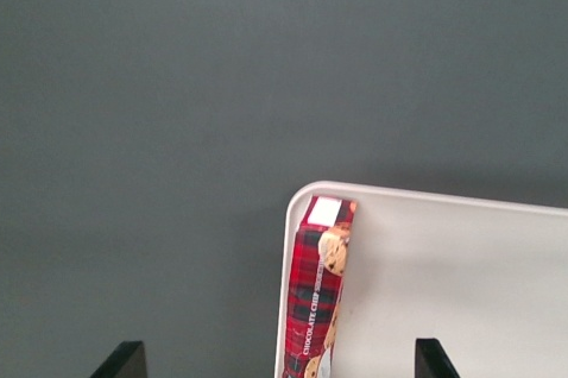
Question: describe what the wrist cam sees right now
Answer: A white tray with rounded corners sits on a plain dark grey surface, running off the right and bottom of the frame. A narrow red tartan pack of chocolate chip shortbread lies along the tray's left side. The dark tips of two gripper fingers poke in at the bottom edge.

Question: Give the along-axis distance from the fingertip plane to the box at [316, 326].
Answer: 149 mm

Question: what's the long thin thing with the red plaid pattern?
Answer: pack of chocolate chip shortbread

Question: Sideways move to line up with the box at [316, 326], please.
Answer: right by 17 mm

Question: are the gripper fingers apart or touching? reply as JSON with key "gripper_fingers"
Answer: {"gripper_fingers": "apart"}

